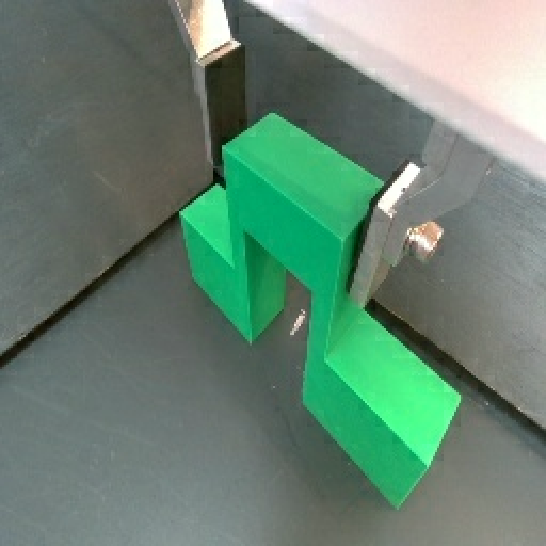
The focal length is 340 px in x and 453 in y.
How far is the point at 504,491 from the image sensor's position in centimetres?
16.3

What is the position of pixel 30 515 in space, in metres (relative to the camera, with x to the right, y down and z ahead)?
(-0.114, 0.087, 0.160)

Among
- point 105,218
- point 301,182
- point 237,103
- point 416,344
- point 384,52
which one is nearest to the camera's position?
point 384,52

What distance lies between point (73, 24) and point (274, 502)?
255 mm

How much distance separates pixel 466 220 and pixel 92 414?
226mm

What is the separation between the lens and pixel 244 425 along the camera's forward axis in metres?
0.182

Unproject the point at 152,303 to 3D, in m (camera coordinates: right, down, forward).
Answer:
(-0.077, 0.014, 0.225)

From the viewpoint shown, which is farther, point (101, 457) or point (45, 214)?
point (45, 214)

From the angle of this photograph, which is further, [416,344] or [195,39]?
[416,344]

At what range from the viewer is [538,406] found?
168 mm

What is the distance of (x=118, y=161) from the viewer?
23.6 centimetres

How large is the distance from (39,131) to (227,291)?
0.470 ft

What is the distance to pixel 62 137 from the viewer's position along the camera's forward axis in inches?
8.55

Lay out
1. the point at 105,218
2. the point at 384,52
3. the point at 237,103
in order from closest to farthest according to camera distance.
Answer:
the point at 384,52
the point at 237,103
the point at 105,218

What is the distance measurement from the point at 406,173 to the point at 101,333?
19.1 cm

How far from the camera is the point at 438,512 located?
159 mm

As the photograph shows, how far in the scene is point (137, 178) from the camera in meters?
0.243

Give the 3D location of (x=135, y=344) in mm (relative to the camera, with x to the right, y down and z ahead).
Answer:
(-82, 32, 209)

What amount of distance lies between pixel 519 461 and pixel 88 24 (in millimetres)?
327

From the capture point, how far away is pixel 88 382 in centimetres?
19.5

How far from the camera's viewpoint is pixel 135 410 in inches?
7.34

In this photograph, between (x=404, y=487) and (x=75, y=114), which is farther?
(x=75, y=114)

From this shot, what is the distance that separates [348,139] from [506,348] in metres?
0.131
